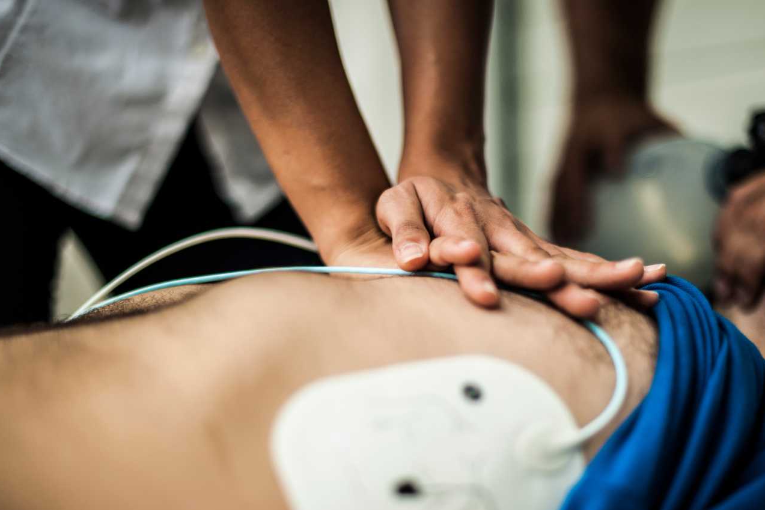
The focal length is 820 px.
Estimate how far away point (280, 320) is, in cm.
35.8
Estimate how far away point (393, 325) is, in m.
0.37
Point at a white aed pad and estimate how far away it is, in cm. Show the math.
Position in the image: (423, 477)
Edge pixels: (286, 497), (580, 453)
Size in the image = √((580 - 286)² + (497 - 453)²) = 297 px
Actual size ≈ 12.0 cm
Depth = focal length × actual size / size in the image = 820 × 12.0 / 297 = 33.1 cm
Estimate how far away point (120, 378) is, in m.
0.34
